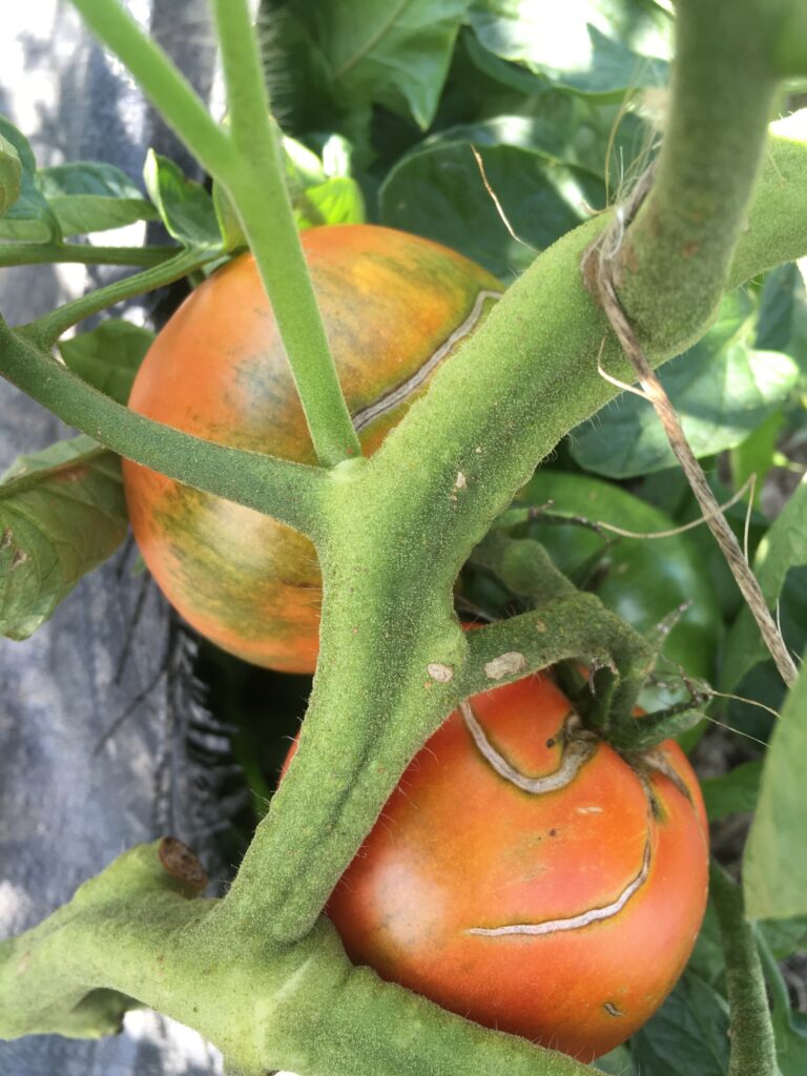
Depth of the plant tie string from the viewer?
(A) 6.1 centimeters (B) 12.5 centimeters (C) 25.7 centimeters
(C) 25.7 centimeters
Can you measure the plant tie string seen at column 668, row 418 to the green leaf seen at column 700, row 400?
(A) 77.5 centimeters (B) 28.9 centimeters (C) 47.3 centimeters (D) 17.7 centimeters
(D) 17.7 centimeters
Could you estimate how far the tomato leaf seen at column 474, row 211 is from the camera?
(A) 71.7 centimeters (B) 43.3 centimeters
(B) 43.3 centimeters
